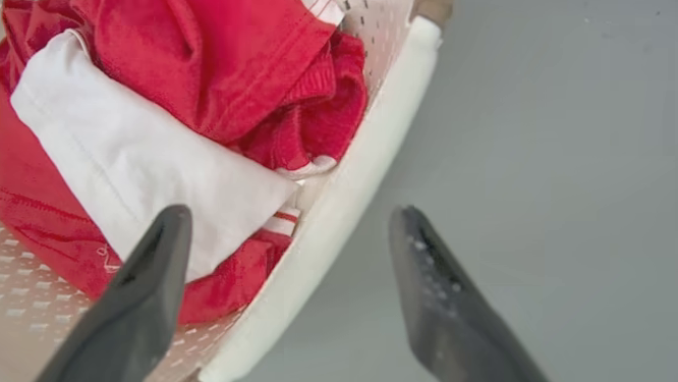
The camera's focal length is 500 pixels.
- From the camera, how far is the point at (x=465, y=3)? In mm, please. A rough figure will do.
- roughly 320 millimetres
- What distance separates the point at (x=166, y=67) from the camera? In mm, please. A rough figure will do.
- roughly 249 millimetres
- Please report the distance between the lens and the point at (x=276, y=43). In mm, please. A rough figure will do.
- roughly 265 millimetres
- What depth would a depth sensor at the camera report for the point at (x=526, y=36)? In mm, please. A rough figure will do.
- roughly 316 millimetres
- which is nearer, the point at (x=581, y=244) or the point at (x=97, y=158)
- the point at (x=97, y=158)
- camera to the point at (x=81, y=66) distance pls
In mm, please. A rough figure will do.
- roughly 240 millimetres
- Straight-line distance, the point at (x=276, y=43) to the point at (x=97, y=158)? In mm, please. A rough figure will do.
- roughly 112 millimetres
